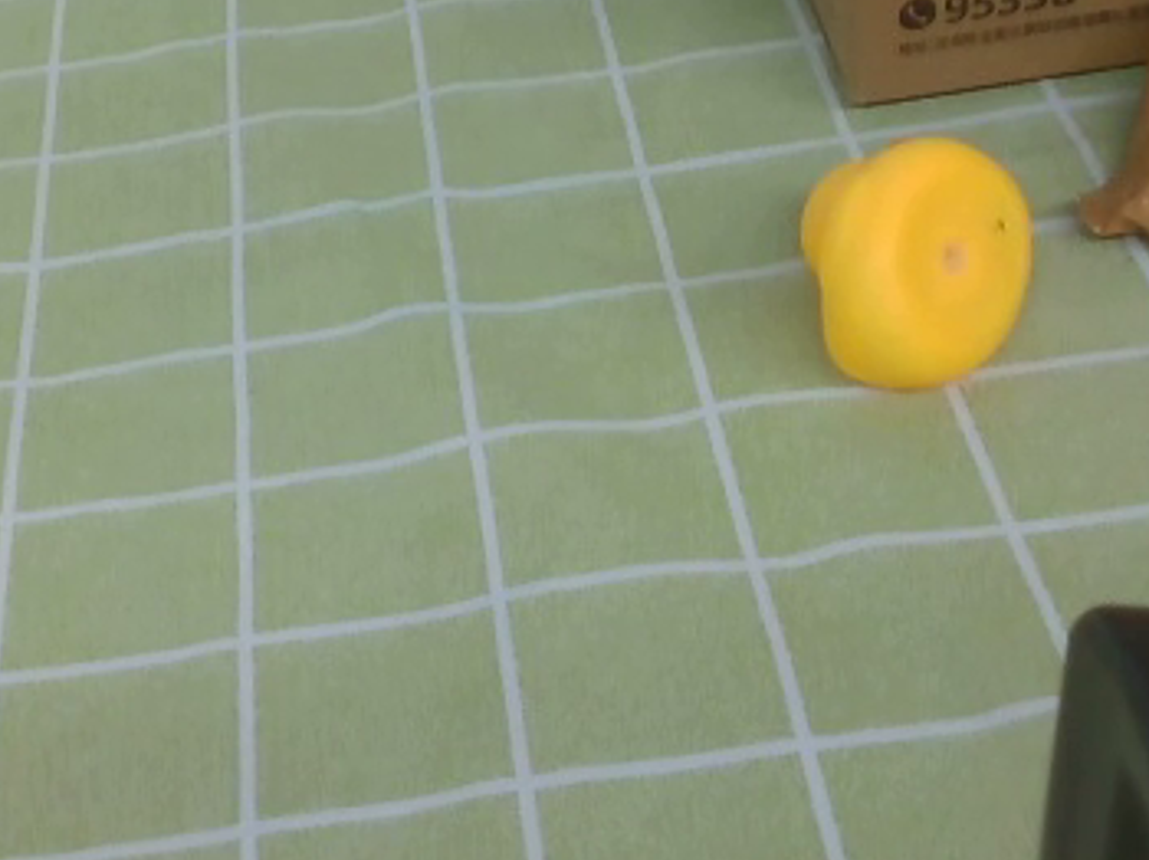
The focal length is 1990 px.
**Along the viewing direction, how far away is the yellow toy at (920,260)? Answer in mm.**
~368 mm

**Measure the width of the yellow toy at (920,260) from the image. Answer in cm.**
~4.1 cm

